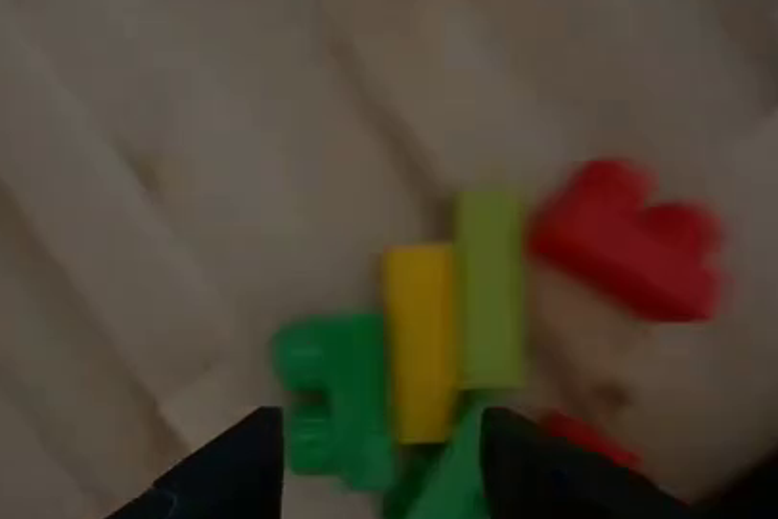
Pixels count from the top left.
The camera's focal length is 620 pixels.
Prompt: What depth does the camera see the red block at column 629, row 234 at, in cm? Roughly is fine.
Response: 21 centimetres

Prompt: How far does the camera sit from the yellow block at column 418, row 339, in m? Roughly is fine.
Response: 0.23 metres

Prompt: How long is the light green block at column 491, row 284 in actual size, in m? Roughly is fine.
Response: 0.07 metres

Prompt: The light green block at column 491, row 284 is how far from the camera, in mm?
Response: 228 millimetres

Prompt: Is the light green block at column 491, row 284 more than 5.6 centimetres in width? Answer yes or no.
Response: no

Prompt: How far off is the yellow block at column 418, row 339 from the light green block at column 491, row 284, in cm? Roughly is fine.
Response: 3 centimetres

